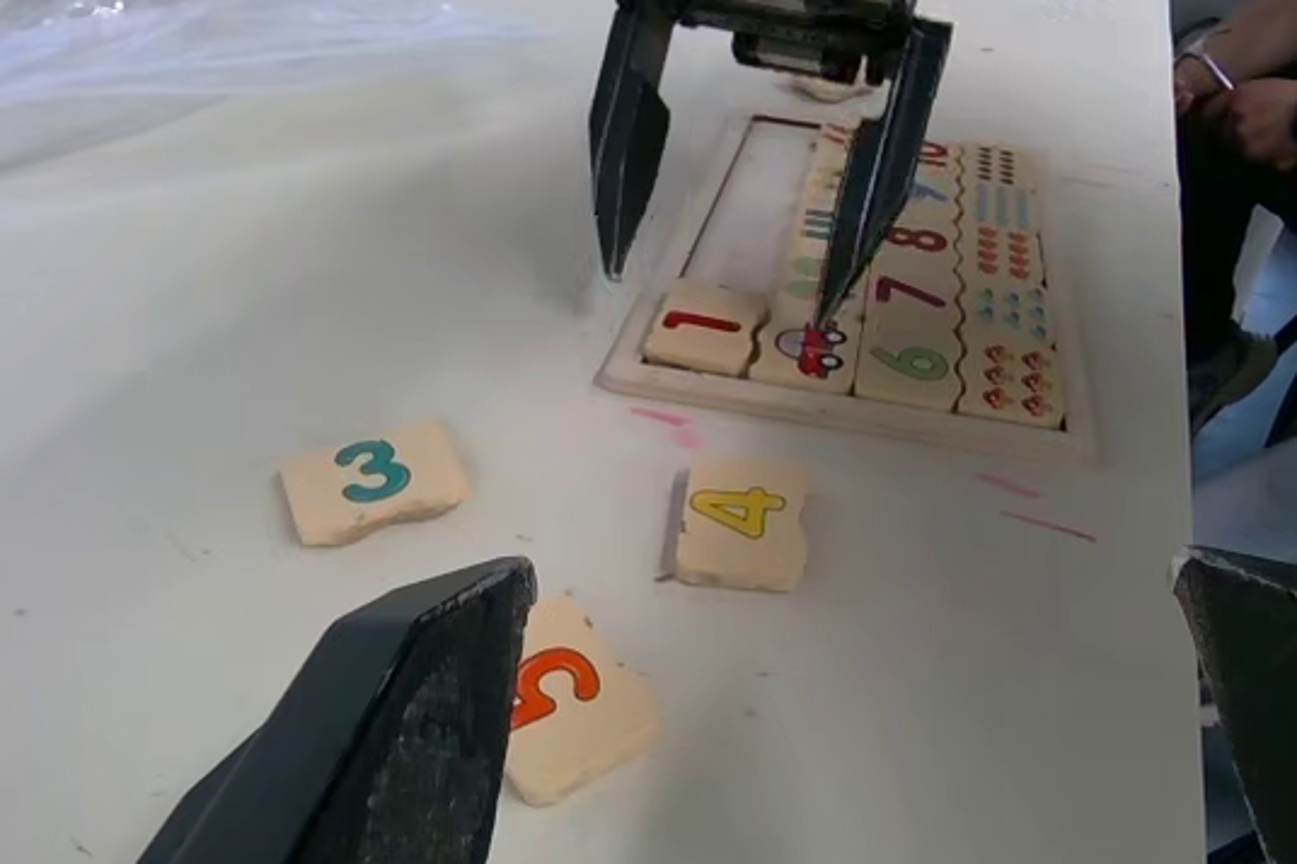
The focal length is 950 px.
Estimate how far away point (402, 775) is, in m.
0.069
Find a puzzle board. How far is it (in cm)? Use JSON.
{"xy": [952, 340], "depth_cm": 27.3}
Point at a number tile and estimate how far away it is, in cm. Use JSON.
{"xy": [405, 475], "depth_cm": 21.4}
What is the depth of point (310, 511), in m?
0.204
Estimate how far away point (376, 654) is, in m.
0.071
